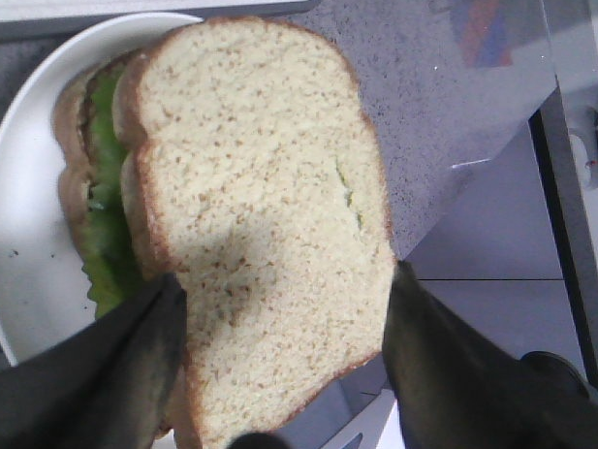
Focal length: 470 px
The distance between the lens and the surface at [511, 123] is 62 cm.
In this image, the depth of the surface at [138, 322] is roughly 9 cm.
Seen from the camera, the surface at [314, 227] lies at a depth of 18 cm.
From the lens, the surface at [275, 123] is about 17 cm away.
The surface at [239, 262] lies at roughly 16 cm from the camera.
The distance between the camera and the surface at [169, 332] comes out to 11 cm.
